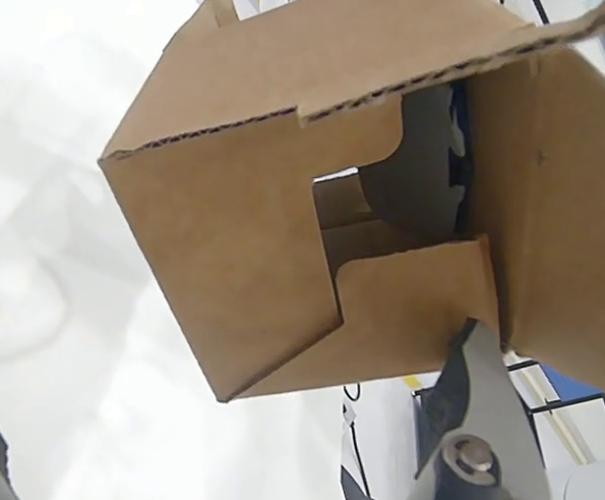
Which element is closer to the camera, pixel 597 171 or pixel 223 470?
pixel 597 171

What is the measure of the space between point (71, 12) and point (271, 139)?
41.3 cm

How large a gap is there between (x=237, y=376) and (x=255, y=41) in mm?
82

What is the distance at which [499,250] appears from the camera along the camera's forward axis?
0.119m

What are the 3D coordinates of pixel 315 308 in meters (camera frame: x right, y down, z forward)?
(0.003, 0.014, 0.117)

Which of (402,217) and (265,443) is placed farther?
(265,443)

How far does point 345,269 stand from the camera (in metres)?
0.116

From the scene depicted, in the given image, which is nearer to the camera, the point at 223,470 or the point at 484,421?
the point at 484,421

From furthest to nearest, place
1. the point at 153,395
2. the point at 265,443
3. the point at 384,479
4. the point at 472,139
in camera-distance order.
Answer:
1. the point at 384,479
2. the point at 265,443
3. the point at 153,395
4. the point at 472,139

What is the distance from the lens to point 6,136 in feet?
0.965

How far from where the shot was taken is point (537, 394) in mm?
3882

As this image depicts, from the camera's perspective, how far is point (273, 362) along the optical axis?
12.5 cm

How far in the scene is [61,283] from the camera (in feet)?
0.938

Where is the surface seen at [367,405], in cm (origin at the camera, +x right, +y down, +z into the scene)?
(26.3, 62.4, 197.3)

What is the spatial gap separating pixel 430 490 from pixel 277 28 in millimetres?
104

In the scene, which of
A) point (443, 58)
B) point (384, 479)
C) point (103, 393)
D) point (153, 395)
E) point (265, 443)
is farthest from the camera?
point (384, 479)

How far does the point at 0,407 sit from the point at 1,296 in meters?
0.063

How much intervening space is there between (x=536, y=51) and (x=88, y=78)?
1.290 ft

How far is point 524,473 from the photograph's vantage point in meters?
0.091

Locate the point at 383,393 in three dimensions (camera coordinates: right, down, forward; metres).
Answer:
(0.350, 0.616, 2.129)

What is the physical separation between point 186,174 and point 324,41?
0.039 m

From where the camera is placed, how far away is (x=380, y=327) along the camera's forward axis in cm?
12.4

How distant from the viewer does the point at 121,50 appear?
0.447 m
